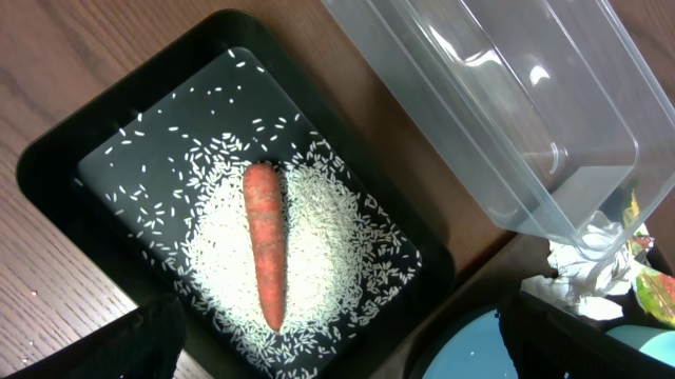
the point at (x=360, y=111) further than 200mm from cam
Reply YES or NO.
YES.
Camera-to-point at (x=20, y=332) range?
Approx. 241mm.
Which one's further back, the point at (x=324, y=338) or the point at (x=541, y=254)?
The point at (x=541, y=254).
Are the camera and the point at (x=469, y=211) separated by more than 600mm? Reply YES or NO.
NO.
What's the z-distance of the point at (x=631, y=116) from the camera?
Approx. 274mm.
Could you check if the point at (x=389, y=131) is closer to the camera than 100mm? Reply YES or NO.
NO.
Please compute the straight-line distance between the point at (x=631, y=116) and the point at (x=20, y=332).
Approx. 490mm.
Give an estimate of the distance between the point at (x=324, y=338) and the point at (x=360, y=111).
Approx. 197mm.
